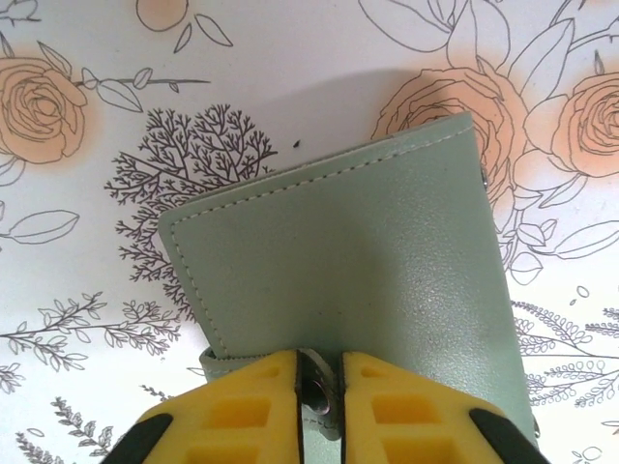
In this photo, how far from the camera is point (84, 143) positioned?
0.318 feet

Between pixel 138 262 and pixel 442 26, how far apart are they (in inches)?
3.94

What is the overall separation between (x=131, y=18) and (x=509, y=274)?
11.9cm

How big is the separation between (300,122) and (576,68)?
0.228 feet

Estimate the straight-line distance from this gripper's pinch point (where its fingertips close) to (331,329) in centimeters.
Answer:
1.2

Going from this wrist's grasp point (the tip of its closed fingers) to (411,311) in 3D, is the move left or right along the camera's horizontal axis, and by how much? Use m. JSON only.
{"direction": "right", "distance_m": 0.021}

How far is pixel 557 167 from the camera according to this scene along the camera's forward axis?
98 mm

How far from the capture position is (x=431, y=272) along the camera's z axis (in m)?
0.09

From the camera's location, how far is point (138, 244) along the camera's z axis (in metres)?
0.10

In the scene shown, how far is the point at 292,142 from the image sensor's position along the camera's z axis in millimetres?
97

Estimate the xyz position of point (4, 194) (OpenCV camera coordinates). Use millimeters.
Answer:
(-83, -10, 101)

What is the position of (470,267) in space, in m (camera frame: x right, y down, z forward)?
(0.036, 0.008, 0.086)

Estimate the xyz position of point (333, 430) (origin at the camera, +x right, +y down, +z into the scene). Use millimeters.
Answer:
(5, 49, 92)

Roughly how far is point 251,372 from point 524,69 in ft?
0.32

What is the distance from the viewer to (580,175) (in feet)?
0.32

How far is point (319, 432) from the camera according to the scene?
0.10 metres

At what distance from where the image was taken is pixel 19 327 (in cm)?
11.1

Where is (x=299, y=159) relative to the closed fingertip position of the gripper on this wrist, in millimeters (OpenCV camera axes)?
(-5, -53, 4)

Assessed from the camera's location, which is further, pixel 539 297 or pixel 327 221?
pixel 539 297

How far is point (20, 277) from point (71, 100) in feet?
0.17

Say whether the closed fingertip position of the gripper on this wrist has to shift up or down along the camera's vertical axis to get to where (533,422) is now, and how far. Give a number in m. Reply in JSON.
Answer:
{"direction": "down", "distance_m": 0.018}

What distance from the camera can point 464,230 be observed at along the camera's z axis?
0.275ft

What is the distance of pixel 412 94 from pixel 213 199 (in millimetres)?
55
